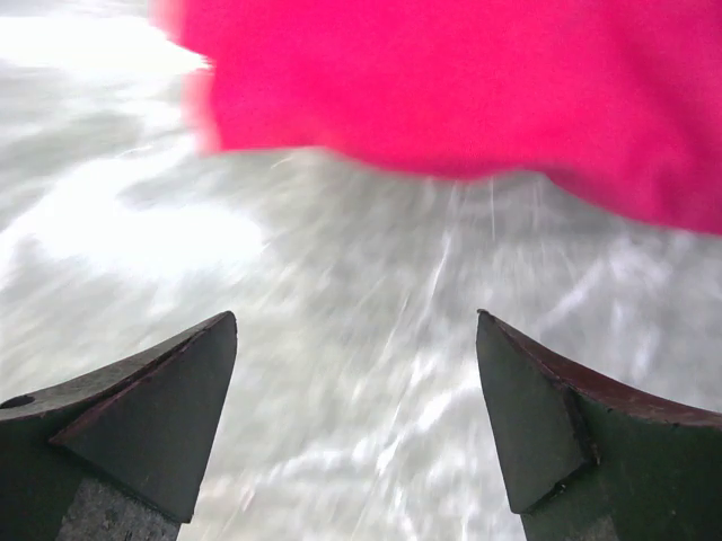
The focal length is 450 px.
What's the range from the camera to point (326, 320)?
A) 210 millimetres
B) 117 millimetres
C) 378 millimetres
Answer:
A) 210 millimetres
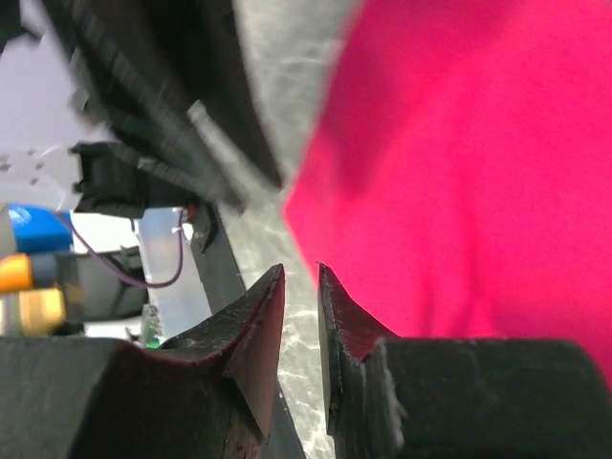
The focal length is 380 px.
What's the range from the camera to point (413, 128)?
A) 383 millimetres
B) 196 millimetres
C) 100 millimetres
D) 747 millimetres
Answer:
B) 196 millimetres
